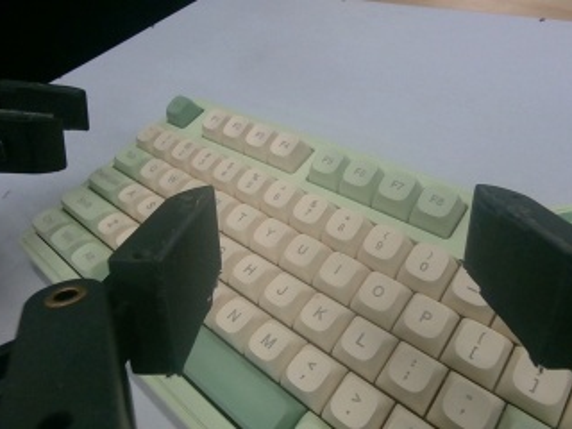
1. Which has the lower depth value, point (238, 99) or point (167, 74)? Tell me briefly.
Point (238, 99) is closer.
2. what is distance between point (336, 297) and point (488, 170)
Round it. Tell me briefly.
Just about 13 centimeters.
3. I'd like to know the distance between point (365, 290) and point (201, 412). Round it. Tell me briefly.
My estimate is 7 centimeters.
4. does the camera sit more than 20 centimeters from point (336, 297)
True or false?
False
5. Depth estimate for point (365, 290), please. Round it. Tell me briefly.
I'd say 15 centimeters.
